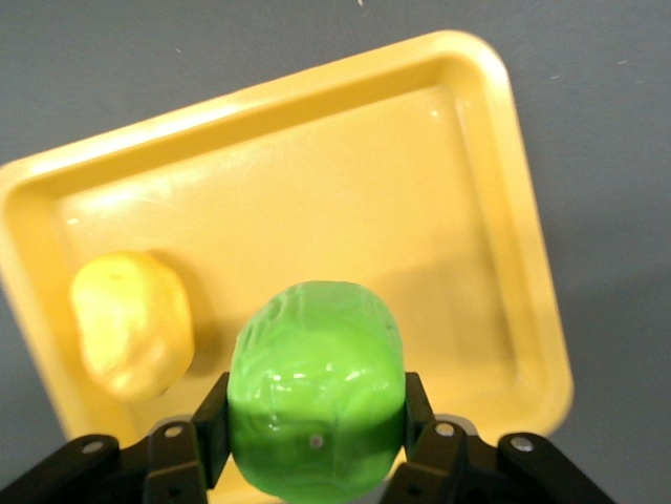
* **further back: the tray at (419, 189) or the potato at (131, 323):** tray
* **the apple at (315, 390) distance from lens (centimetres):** 12
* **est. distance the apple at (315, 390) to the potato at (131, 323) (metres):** 0.15
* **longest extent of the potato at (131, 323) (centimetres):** 9
